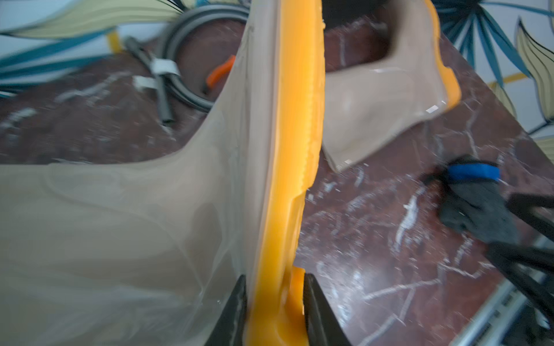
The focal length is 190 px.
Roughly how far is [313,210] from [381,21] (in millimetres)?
440

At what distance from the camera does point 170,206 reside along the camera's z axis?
0.987 feet

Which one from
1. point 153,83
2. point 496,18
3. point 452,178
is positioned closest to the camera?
point 153,83

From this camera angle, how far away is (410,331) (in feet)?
1.009

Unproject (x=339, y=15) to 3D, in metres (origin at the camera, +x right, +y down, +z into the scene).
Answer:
(0.129, -0.297, 0.391)

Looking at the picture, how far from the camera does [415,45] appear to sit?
1.161 feet

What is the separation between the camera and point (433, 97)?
35.4 cm

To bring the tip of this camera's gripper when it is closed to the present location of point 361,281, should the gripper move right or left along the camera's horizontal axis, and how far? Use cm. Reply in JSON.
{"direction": "right", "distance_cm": 13.8}

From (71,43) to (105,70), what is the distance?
47 millimetres

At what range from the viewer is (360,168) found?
1.176 ft

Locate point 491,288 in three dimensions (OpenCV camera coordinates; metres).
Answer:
(0.382, 0.193, 0.342)

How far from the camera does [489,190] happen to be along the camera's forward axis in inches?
12.24

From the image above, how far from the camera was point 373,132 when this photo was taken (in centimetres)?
35.1

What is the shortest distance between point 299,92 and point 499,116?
620 mm

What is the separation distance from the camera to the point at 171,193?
0.305 meters

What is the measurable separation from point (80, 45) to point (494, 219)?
0.706m

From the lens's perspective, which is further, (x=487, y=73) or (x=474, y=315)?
(x=487, y=73)

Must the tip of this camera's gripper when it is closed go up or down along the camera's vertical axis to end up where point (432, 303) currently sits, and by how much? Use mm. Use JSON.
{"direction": "down", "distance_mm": 155}

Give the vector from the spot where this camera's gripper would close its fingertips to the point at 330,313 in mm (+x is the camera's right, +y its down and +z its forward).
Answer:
(17, -8, -33)

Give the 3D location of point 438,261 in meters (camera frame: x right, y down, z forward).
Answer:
(0.286, 0.146, 0.339)

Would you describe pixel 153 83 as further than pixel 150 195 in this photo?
Yes

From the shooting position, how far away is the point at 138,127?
1.051 ft

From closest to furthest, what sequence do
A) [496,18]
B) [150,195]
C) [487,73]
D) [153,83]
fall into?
1. [150,195]
2. [153,83]
3. [496,18]
4. [487,73]

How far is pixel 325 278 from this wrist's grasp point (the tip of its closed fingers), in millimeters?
251

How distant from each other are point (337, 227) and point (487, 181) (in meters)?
0.254

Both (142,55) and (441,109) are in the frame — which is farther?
(441,109)
